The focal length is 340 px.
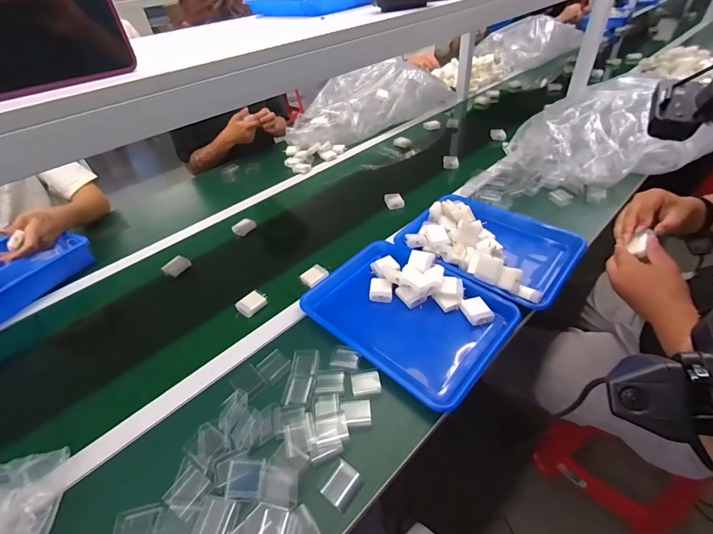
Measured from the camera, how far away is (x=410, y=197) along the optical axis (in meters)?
1.602

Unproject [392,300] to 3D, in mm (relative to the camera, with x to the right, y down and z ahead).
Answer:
(68, 63, 643)

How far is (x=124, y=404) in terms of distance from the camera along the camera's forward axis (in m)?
0.710

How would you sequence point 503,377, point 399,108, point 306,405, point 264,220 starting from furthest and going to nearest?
point 264,220
point 399,108
point 503,377
point 306,405

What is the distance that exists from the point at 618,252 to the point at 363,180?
3.694 ft

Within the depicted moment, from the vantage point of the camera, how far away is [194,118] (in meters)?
1.484

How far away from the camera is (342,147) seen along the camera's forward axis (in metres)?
1.122

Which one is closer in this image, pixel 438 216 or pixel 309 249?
pixel 438 216

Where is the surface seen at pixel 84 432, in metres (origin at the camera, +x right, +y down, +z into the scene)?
(-0.483, 0.295, 0.613)

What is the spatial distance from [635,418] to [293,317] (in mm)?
538

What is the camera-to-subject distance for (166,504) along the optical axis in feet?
1.393

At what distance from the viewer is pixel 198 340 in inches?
34.83

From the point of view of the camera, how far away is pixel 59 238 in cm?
80.6

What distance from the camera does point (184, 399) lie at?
0.552 meters

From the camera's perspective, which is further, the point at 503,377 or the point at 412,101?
the point at 412,101

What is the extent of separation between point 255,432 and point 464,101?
1.371 meters

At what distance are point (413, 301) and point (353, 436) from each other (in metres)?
0.253

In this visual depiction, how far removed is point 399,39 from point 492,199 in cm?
163.2

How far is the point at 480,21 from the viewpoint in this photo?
1.590 metres

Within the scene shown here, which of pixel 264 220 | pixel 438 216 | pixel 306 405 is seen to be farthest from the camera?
pixel 264 220

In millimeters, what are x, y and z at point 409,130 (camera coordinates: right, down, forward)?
(193, -500, 1258)

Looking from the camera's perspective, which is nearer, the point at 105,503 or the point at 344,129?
the point at 105,503

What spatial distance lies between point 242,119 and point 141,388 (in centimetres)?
81.6
